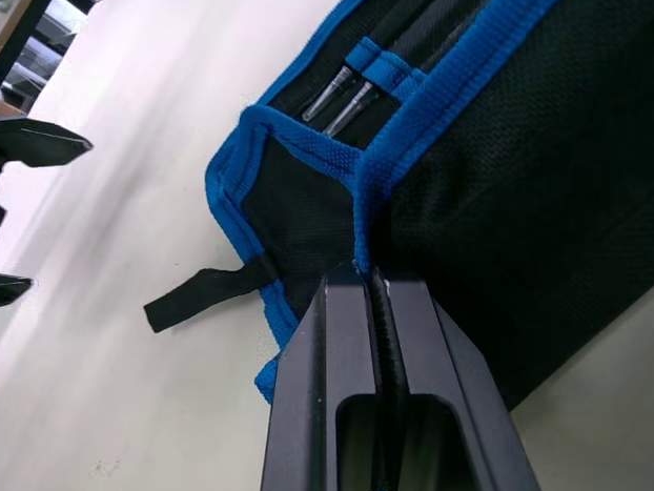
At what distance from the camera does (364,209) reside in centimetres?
9.9

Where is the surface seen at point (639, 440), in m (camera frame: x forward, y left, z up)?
(0.079, -0.061, -0.038)

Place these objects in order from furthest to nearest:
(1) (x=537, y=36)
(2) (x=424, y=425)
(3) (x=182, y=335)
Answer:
1. (3) (x=182, y=335)
2. (1) (x=537, y=36)
3. (2) (x=424, y=425)

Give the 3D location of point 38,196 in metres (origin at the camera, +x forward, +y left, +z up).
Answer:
(0.385, 0.278, 0.048)

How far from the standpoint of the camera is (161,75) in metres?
0.308

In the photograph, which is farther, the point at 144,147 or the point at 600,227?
the point at 144,147

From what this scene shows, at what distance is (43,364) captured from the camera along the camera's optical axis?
0.255 meters

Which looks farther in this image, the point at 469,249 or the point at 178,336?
the point at 178,336

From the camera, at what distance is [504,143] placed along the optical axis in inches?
3.35

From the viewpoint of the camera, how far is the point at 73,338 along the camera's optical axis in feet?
0.800

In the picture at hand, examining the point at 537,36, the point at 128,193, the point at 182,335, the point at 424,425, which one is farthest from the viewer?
the point at 128,193

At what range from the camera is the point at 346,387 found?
2.33 inches

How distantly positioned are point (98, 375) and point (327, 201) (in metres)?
0.166

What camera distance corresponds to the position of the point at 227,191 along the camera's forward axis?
0.167m

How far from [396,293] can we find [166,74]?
0.982 ft

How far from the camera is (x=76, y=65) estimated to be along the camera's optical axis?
49.0 centimetres

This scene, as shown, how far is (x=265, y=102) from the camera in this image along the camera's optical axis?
0.168 metres

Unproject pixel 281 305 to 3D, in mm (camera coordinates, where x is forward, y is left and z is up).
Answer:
(145, 16, -21)

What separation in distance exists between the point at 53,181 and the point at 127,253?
0.669 feet

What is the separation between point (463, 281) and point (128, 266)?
203 millimetres

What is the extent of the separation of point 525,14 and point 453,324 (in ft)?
0.217

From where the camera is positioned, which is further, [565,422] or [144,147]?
[144,147]
